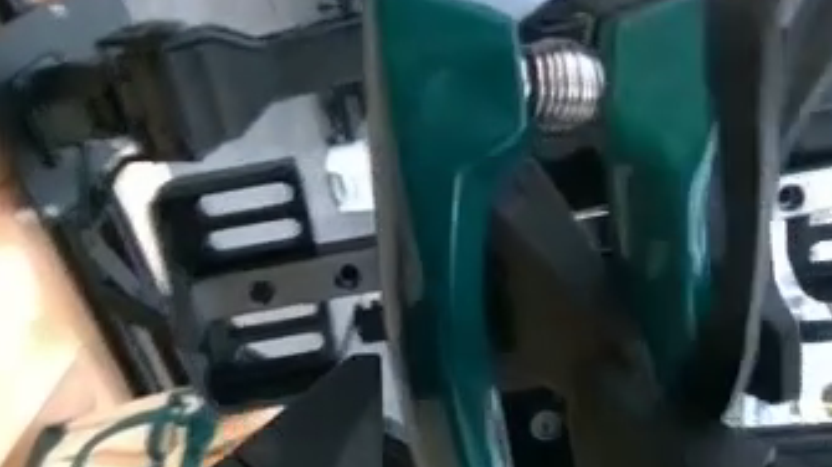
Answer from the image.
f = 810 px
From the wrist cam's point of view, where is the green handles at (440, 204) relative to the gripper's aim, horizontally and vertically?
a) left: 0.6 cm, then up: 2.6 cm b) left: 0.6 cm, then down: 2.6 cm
a
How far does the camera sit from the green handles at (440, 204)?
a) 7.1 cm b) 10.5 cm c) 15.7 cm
b
